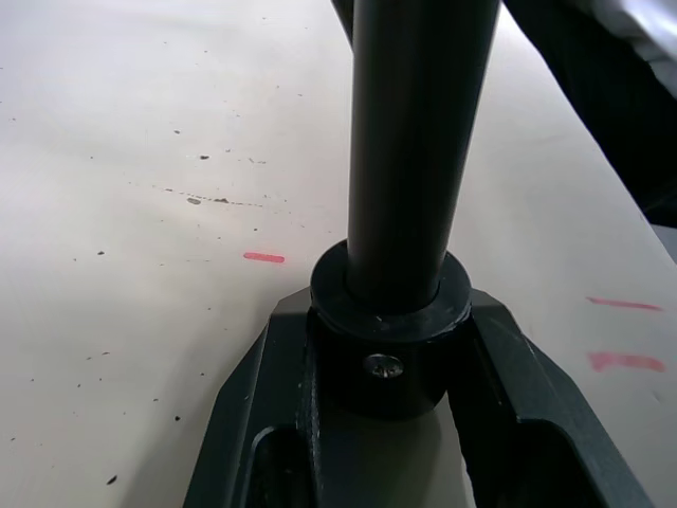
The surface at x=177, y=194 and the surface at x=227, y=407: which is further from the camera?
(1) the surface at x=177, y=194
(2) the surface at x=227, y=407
1
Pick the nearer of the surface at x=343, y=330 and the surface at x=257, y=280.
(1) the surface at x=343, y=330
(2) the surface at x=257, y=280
1
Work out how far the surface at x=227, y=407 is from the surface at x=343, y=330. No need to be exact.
0.02 metres
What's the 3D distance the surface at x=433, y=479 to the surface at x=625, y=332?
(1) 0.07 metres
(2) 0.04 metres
1
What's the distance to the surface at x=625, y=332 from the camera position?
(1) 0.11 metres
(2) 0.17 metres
1
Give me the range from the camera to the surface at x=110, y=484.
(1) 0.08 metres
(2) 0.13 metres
1
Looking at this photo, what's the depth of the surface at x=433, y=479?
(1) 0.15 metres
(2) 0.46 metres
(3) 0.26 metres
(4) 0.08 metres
4
